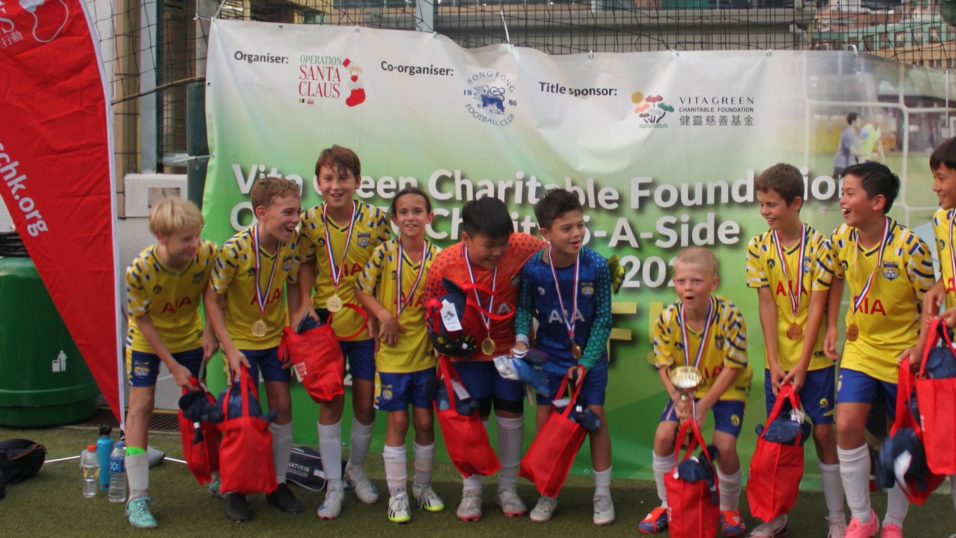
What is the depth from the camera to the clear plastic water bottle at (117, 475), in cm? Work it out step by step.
Edges: (118, 440), (118, 503)
Physical size across the view ≈ 26.2 cm
Size in pixels = 503 - 440 = 63 px
Focal length ≈ 960 px
Distance = focal length * physical size / size in pixels = 960 * 26.2 / 63 = 399.2 cm
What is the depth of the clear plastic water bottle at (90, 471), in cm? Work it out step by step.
Edges: (87, 446), (93, 497)
Physical size across the view ≈ 22.0 cm
Size in pixels = sqrt((93 - 87)^2 + (497 - 446)^2) = 51 px
Distance = focal length * physical size / size in pixels = 960 * 22.0 / 51 = 414.1 cm
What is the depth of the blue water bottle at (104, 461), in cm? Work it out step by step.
Edges: (109, 423), (101, 490)
Physical size across the view ≈ 28.8 cm
Size in pixels = sqrt((109 - 101)^2 + (490 - 423)^2) = 67 px
Distance = focal length * physical size / size in pixels = 960 * 28.8 / 67 = 412.7 cm
